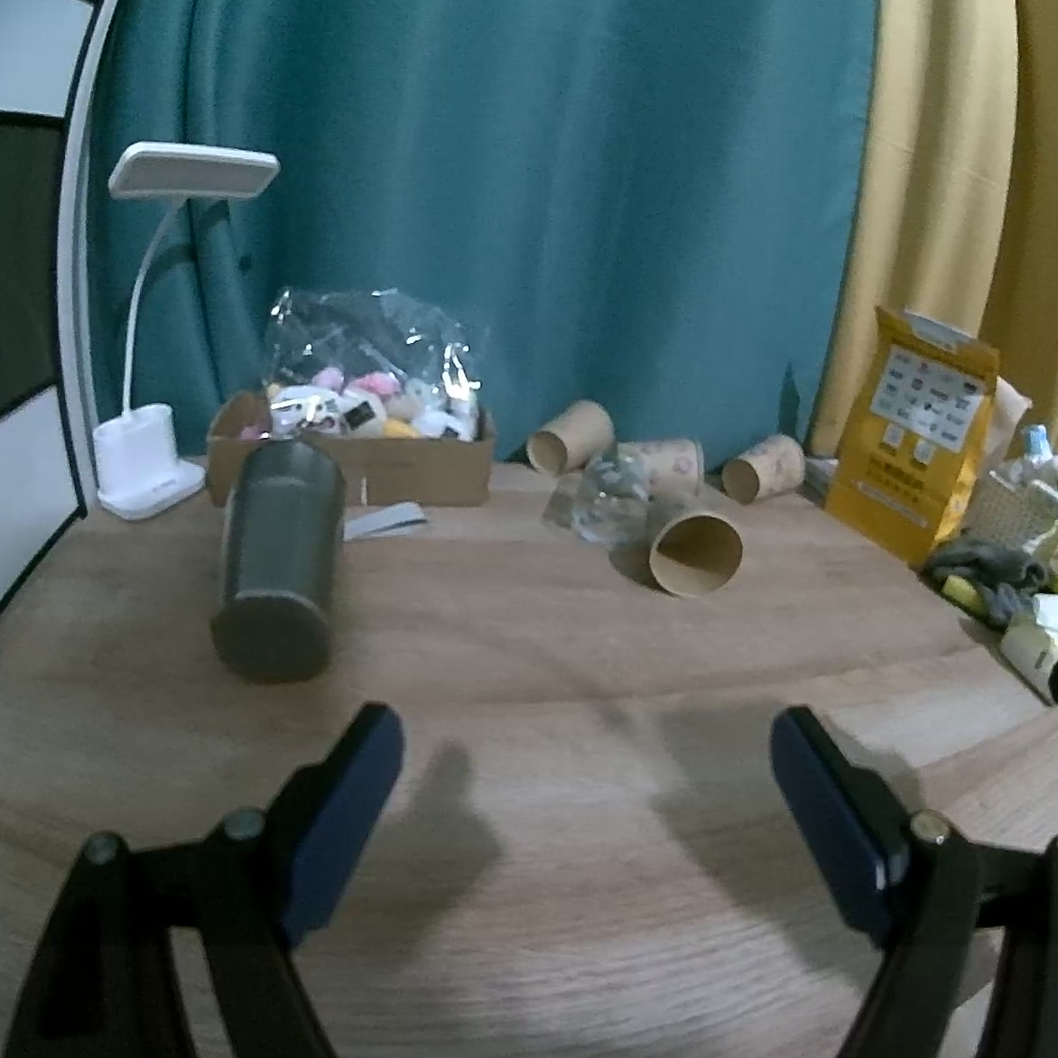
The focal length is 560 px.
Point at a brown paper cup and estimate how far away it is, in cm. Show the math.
Pixel: (582, 431)
Edge pixels: (534, 468), (607, 413)
Size in the image = √((607 − 534)² + (468 − 413)²) = 91 px
Real size ≈ 10.3 cm
Depth = focal length × real size ÷ size in the image = 560 × 10.3 ÷ 91 = 63.4 cm
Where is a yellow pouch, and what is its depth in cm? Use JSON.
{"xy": [913, 440], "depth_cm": 51.0}
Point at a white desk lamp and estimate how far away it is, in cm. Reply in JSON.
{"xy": [135, 451], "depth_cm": 38.1}
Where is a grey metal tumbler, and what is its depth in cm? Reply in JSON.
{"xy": [286, 505], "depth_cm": 29.5}
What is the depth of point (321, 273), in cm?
43.0
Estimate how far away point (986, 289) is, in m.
0.56
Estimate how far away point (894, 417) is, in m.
0.53
